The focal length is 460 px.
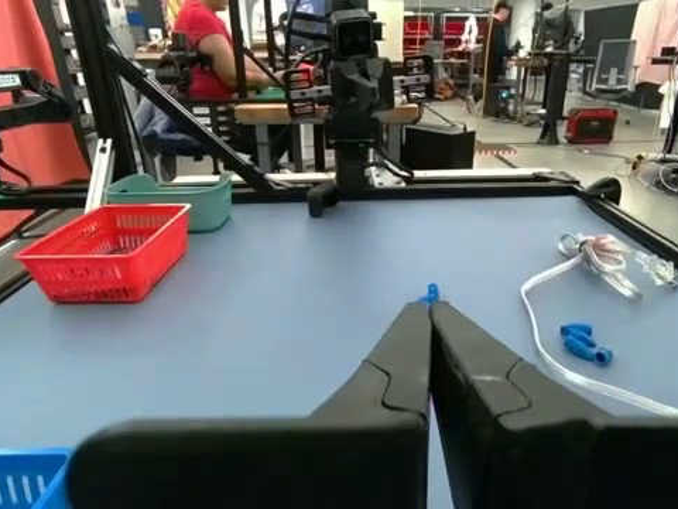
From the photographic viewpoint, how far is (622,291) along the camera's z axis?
16.79 inches

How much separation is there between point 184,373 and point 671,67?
447.4 centimetres

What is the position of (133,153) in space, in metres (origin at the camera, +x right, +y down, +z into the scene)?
(-0.335, -0.166, 0.783)

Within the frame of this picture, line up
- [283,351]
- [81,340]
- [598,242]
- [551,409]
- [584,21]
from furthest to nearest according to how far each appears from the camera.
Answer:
[584,21], [598,242], [81,340], [283,351], [551,409]

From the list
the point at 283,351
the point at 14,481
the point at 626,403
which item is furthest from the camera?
the point at 283,351

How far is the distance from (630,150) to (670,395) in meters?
4.50

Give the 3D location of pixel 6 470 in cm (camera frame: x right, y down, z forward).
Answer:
(-15.2, 9.9, 22.4)

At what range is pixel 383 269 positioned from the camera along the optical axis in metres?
0.51

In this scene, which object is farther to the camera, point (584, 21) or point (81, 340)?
point (584, 21)

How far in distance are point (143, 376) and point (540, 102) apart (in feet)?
15.77

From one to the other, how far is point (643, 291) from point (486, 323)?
0.581ft

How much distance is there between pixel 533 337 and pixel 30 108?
91.1cm

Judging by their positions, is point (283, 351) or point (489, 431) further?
point (283, 351)

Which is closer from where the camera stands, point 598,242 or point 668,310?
point 668,310

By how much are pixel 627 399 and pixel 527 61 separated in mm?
4440

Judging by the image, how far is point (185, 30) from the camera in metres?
2.37

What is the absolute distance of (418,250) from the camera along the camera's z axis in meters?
0.55

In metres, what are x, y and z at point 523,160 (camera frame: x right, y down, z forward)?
(1.603, -0.814, 3.851)

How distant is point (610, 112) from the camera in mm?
4087

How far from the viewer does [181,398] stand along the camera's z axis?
338 mm

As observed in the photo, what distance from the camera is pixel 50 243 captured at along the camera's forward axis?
484mm

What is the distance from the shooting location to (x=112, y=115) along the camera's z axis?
743 mm

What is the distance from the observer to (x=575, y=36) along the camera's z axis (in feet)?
12.49
